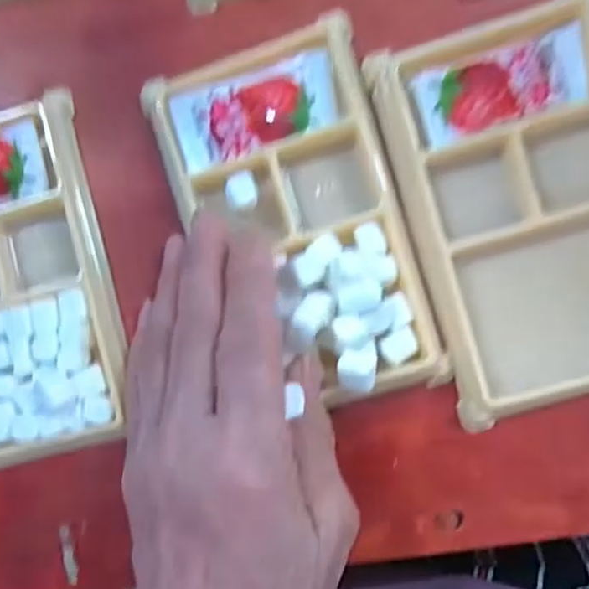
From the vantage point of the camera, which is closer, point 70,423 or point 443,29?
point 70,423

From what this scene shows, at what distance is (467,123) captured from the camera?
0.797ft

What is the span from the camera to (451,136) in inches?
9.64

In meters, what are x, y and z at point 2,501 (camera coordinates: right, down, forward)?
(-0.124, 0.088, 0.251)

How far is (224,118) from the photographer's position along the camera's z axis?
240 millimetres

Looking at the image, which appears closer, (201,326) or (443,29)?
(201,326)

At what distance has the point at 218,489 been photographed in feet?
0.59

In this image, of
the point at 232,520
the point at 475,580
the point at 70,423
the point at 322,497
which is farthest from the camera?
the point at 475,580

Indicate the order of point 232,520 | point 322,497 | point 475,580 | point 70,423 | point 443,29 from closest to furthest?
point 232,520
point 322,497
point 70,423
point 443,29
point 475,580

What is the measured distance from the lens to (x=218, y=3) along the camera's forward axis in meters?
0.25

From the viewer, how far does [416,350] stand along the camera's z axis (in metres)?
0.24

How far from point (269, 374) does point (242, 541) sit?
5.0cm

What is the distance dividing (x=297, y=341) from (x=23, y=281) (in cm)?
11.3

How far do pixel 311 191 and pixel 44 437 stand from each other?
0.14 m

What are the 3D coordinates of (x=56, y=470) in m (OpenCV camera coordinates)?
(-0.100, 0.074, 0.252)

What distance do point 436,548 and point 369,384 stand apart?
7.0 cm

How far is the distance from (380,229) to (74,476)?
15.5 cm

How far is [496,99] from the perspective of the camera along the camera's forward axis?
0.791 feet

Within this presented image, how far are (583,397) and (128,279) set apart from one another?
0.17 meters

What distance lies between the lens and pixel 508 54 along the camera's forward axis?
241mm

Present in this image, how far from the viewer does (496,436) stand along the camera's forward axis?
0.24 m

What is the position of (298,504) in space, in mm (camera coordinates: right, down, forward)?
(1, 64, 189)

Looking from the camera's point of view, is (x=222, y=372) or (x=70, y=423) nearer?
(x=222, y=372)
